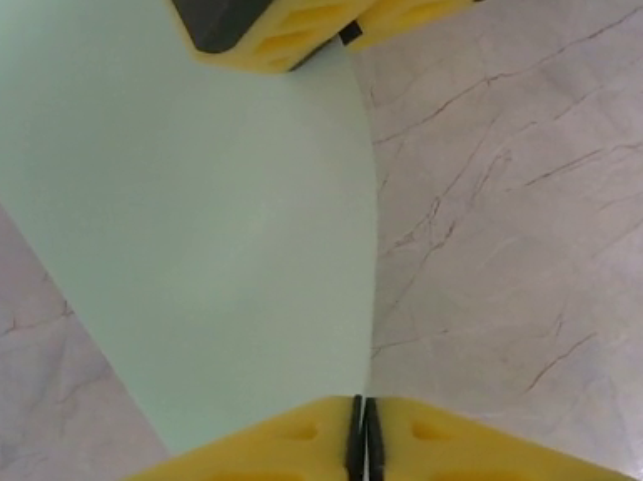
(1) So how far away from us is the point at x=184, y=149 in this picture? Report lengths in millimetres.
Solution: Approximately 152 millimetres.
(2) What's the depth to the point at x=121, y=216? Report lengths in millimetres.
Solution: Approximately 158 millimetres.
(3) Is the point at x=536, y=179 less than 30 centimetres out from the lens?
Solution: Yes.
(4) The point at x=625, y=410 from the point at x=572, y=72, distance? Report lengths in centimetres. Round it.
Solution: Approximately 7 centimetres.
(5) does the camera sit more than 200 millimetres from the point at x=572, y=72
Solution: No.
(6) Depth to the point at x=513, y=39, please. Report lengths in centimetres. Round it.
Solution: Approximately 14 centimetres.
